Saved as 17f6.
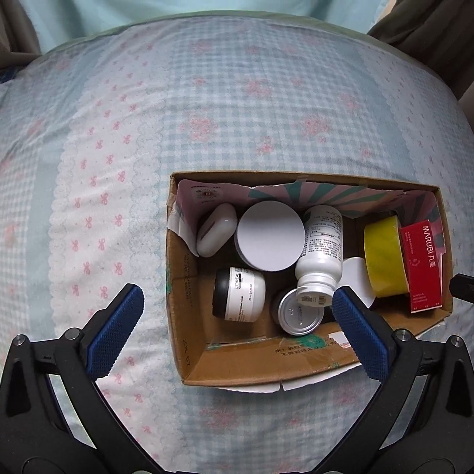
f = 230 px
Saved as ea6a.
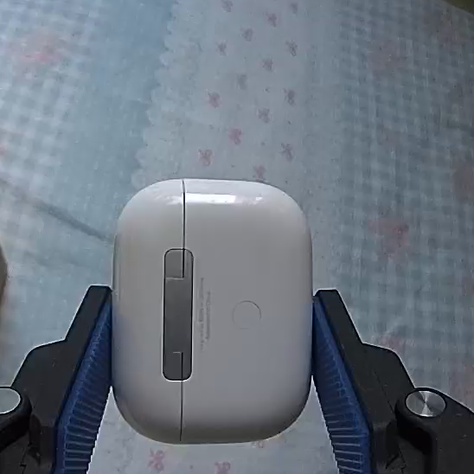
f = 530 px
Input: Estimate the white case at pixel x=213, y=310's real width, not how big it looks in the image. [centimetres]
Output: around 4.0 cm
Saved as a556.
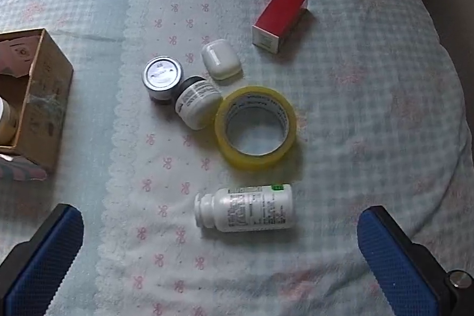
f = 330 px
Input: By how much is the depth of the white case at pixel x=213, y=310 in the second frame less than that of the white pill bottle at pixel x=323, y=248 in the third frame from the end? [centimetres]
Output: 10.7 cm
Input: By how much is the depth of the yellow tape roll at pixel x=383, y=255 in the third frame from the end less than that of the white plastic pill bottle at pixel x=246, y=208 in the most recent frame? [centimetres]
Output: 12.9 cm
